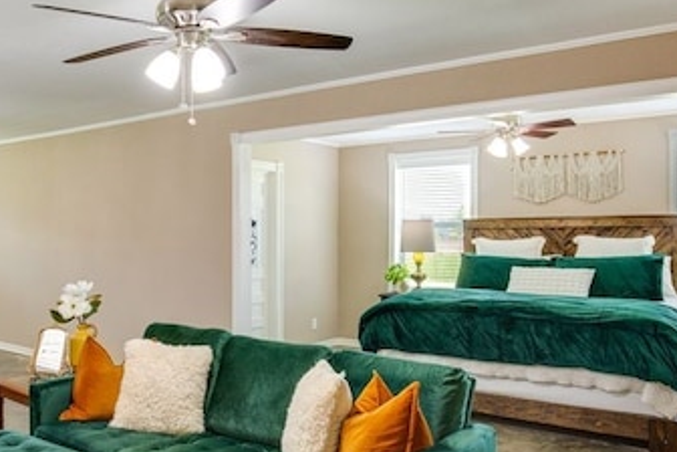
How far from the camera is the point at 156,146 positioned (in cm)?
590

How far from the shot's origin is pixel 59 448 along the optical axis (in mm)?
2629

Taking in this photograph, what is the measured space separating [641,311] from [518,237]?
2.29 metres

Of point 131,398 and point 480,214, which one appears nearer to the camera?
point 131,398

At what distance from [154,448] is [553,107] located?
3.06 m

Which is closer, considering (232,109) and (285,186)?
(232,109)

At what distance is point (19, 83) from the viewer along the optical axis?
460 centimetres

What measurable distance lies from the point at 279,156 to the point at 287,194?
43cm

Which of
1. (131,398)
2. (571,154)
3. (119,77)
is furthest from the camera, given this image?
(571,154)

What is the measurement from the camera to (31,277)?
7011mm

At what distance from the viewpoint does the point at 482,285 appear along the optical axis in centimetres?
613

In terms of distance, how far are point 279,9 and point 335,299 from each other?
4.97 metres

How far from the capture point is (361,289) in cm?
771

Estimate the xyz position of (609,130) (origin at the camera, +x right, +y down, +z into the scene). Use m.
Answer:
(2.50, -0.90, 6.51)

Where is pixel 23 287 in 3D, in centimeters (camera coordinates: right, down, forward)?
(-366, 72, 709)

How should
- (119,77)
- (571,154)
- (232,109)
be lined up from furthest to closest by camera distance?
(571,154) → (232,109) → (119,77)

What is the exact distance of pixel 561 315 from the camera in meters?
4.51

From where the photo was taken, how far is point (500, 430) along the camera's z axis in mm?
4682

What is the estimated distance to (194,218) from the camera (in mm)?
5578

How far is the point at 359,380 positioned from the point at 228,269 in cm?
274

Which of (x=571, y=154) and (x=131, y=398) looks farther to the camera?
(x=571, y=154)

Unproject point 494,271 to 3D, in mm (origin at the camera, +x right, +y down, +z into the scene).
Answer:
(1386, 415, 6138)

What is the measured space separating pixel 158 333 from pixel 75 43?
179 cm
